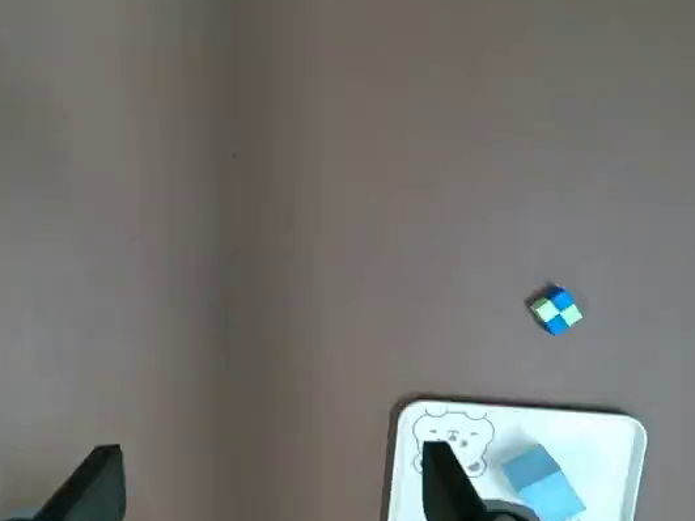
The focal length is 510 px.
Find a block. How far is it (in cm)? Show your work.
Position in the image: (534, 474)
Endpoints: (523, 500), (563, 474)
Size in the image = sqrt((563 - 523)**2 + (500 - 474)**2) = 48 px
Actual size ~ 5.5 cm
Distance = focal length * actual size / size in the image = 510 * 5.5 / 48 = 58.4 cm
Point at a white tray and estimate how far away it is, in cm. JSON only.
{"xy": [598, 448], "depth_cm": 62.5}
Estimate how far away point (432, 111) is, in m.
0.577
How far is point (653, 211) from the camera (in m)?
0.584
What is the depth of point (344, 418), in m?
0.633
